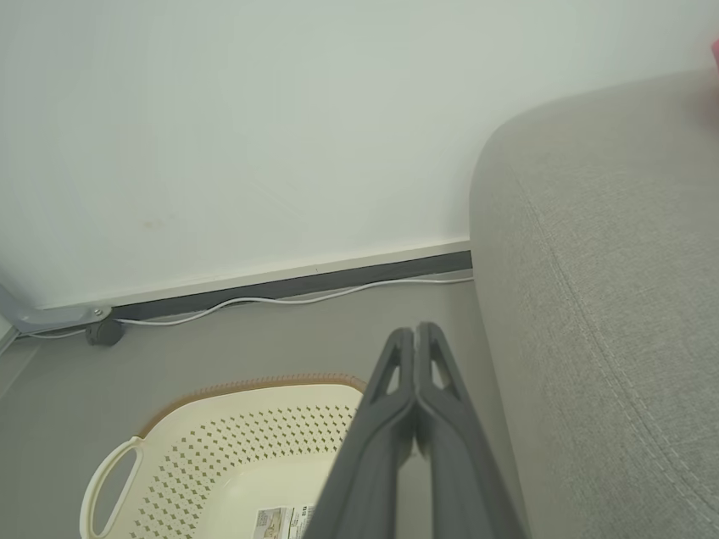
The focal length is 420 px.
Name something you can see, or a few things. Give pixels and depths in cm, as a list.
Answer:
- basket (207, 436): 56.9 cm
- seat (673, 316): 20.2 cm

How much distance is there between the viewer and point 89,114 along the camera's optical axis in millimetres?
724

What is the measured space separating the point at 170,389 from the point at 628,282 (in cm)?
79.8

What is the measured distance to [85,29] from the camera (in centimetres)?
64.2

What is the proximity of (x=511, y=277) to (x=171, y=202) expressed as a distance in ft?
2.242

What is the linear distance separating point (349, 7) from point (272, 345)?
582mm

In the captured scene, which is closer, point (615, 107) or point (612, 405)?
point (612, 405)

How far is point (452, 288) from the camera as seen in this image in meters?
0.827

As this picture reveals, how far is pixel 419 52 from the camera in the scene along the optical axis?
624 millimetres

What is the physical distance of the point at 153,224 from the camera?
854 mm

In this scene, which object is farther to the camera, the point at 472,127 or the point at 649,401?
the point at 472,127

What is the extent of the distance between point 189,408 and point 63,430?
43.2cm

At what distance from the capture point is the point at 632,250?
0.248 metres

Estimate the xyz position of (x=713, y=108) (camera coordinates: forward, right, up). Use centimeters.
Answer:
(32.6, 30.0, 13.9)

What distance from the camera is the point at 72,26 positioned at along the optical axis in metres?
0.641

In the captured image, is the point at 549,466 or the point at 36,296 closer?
the point at 549,466

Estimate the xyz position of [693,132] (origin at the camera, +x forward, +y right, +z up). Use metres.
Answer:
(0.309, 0.266, 0.111)

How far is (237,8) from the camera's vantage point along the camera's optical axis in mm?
612
